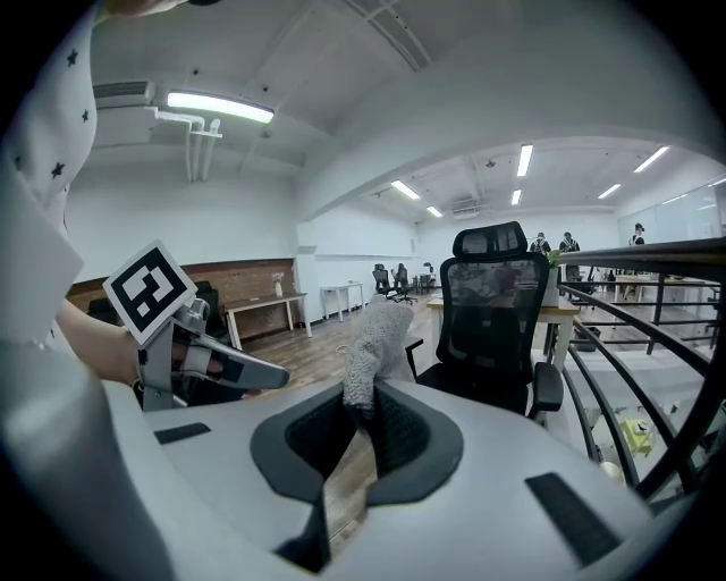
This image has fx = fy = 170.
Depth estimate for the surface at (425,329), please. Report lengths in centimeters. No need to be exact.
around 255 centimeters
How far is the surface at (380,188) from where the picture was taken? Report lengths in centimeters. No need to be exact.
around 397 centimeters
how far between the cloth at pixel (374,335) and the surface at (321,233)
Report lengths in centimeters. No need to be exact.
around 380 centimeters
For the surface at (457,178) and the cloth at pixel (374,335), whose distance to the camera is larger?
the surface at (457,178)
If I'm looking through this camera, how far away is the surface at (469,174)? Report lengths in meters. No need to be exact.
around 3.59 meters
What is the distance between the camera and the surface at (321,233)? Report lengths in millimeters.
around 3542 millimeters
